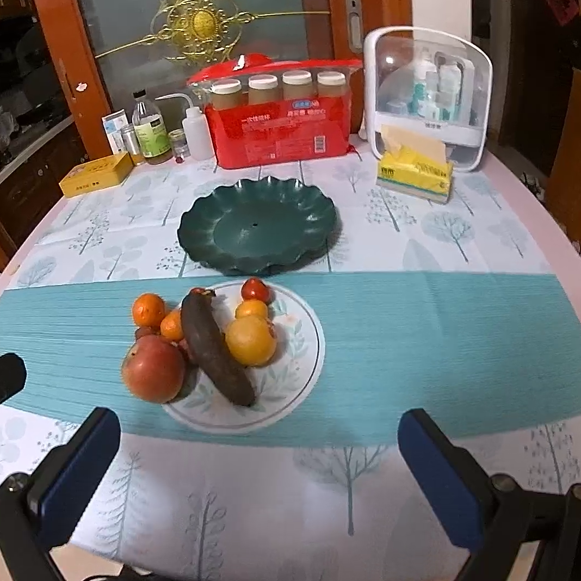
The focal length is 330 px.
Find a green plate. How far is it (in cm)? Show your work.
Position in the image: (250, 227)
Endpoints: (181, 245), (333, 203)
Span in pixels = √((333 − 181)² + (245 − 203)²) = 158 px
True span ≈ 24.0 cm
Depth = focal length × true span / span in pixels = 330 × 24.0 / 158 = 50.1 cm
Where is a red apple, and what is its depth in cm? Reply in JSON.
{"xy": [153, 365], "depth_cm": 31.1}
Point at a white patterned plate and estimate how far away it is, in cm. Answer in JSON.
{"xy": [289, 377], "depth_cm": 34.2}
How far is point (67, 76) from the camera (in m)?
0.618
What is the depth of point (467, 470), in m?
0.070
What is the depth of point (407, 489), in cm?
24.9
